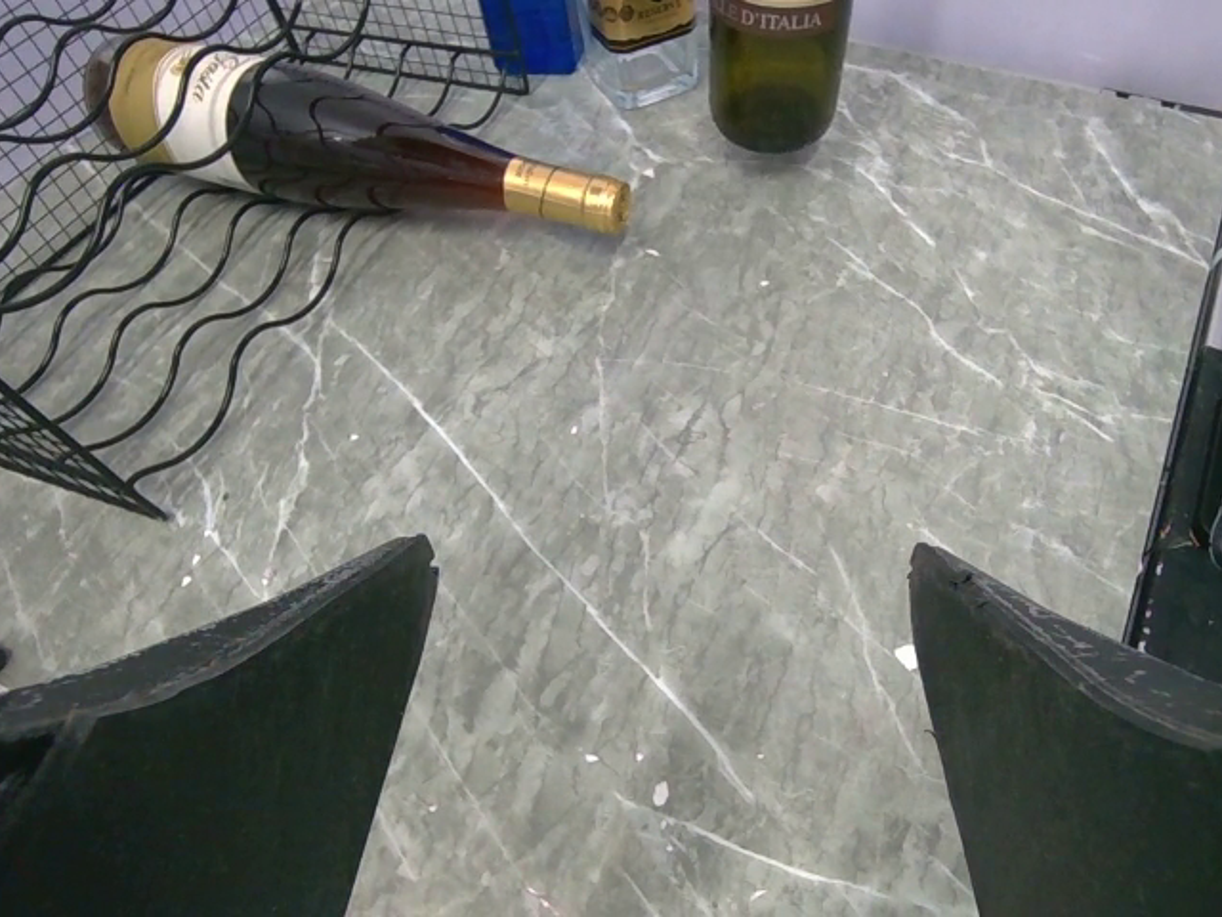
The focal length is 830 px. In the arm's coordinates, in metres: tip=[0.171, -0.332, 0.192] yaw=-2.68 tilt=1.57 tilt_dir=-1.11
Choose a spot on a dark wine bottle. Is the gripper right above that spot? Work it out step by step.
Dark wine bottle: at (337, 148)
Spot straight below the gripper: (708, 831)
Offset right in the image ≈ -0.203 m
Offset up in the image ≈ 0.331 m
Image right, in the arm's axes = (cos(yaw), sin(yaw)) = (cos(-2.68), sin(-2.68)) = (-0.895, -0.445)
Image up, in the arm's axes = (-sin(yaw), cos(yaw)) = (0.445, -0.895)
Move = offset right · image right + offset up · image up = -0.203 · (-0.895, -0.445) + 0.331 · (0.445, -0.895) = (0.329, -0.206) m
Goal = tip + move = (0.171, -0.332) + (0.329, -0.206) = (0.500, -0.538) m
Distance to move = √(0.329² + (-0.206)²) = 0.388 m
Lined up (within 0.02 m)? 0.388 ≥ 0.02, so no
